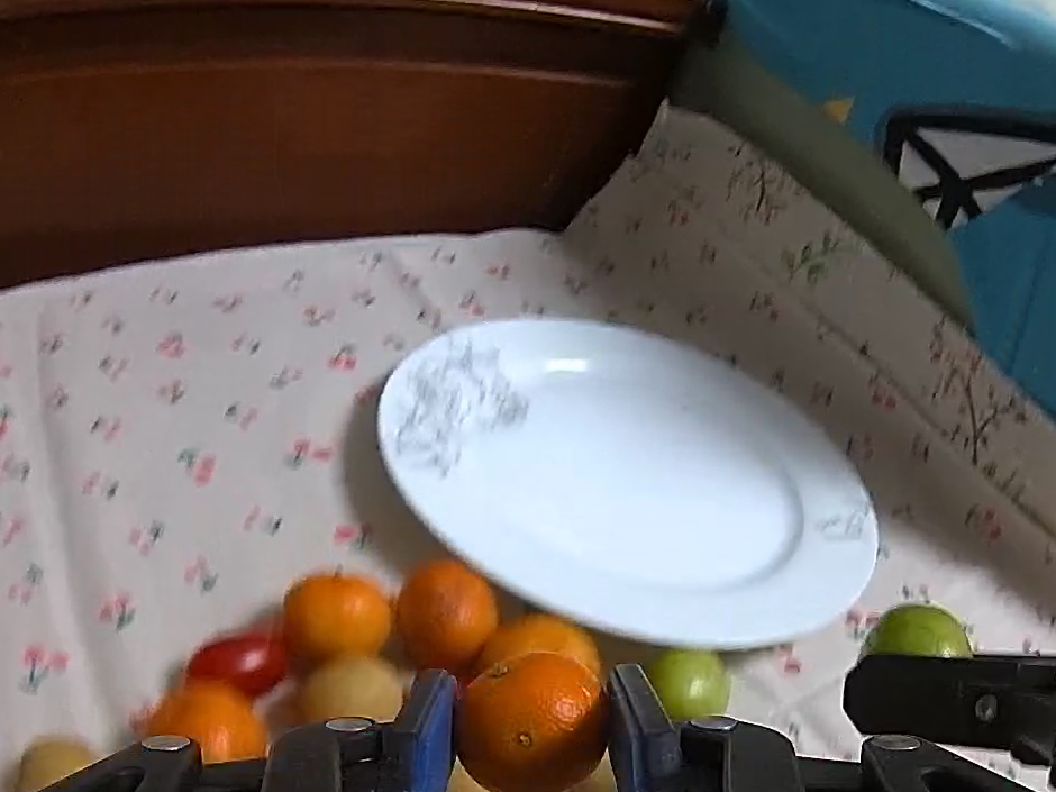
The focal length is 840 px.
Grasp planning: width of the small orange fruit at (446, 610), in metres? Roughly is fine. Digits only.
0.03

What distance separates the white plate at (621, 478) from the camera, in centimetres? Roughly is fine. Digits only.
34

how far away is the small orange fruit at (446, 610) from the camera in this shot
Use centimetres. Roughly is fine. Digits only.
24

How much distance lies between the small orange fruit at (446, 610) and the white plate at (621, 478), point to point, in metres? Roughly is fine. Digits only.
0.12

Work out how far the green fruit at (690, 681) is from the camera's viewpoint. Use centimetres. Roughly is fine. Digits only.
24

